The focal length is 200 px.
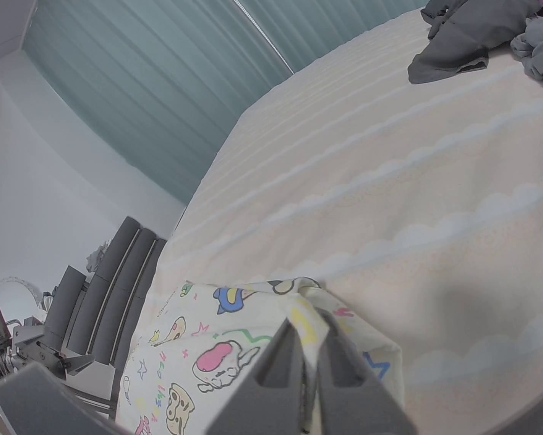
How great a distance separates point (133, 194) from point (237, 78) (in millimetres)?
1422

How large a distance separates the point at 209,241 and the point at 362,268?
25.6 centimetres

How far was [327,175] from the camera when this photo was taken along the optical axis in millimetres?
209

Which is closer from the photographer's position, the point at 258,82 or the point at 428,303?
the point at 428,303

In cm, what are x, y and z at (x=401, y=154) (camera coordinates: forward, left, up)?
(15.0, -11.7, 5.7)

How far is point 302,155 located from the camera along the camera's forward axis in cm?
27.5

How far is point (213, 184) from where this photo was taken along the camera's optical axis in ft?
1.735

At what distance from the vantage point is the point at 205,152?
5.675ft

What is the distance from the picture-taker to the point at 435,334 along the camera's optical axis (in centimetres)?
7.0

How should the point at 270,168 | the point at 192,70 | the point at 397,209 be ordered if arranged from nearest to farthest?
the point at 397,209 → the point at 270,168 → the point at 192,70

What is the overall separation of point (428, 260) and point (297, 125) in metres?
0.347

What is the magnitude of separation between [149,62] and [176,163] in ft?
3.056

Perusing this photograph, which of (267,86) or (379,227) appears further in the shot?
(267,86)

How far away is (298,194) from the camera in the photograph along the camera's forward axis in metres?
0.226

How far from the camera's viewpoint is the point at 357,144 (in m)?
0.204

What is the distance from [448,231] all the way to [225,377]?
15.6cm

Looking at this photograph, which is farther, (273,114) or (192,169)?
(192,169)

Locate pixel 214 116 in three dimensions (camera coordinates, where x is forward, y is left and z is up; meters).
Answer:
(1.450, 0.466, 0.783)

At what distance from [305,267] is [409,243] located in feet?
0.274

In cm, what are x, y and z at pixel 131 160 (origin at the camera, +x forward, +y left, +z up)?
(174.7, 141.5, 54.0)

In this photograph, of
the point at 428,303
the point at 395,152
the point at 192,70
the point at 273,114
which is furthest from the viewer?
the point at 192,70

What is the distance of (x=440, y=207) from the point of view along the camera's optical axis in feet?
0.337

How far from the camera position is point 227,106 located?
1.375 meters
